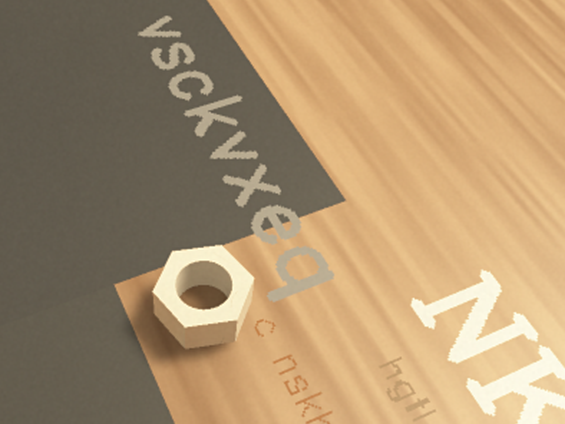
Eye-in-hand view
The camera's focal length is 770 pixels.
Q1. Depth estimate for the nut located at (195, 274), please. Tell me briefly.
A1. It's roughly 14.5 centimeters from the lens.

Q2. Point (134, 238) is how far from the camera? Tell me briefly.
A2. 15.3 centimeters or so.

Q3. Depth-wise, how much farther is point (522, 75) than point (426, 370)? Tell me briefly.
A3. It's 5.1 centimeters deeper.

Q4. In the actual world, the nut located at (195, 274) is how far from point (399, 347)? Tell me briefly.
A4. 4.0 centimeters

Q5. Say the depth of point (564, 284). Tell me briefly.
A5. Roughly 15.6 centimeters from the viewpoint.

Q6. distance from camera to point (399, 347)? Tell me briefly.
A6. 14.4 centimeters or so.

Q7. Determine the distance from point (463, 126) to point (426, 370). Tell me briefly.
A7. My estimate is 6.3 centimeters.

